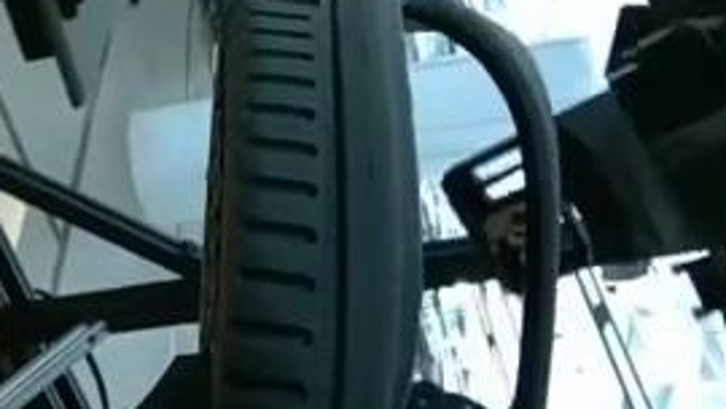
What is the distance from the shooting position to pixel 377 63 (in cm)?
9.8

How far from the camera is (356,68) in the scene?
0.097 m

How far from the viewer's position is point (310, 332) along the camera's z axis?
82 millimetres

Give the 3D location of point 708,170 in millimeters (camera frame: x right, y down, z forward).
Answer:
(115, -11, 333)

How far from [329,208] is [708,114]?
26.9 centimetres

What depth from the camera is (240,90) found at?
92mm

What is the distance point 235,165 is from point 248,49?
0.015 meters

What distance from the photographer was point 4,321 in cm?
74.5

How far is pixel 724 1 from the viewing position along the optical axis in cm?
43.2

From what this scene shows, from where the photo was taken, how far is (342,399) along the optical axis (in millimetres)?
81

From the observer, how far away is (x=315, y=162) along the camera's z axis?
3.51 inches

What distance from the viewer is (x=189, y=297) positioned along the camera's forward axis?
75.9 cm

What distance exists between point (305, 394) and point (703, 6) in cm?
40.2

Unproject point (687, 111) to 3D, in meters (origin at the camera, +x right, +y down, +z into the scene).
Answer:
(0.108, -0.031, 0.331)

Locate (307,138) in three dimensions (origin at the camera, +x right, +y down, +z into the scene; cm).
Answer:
(-0.6, -0.7, 9.0)
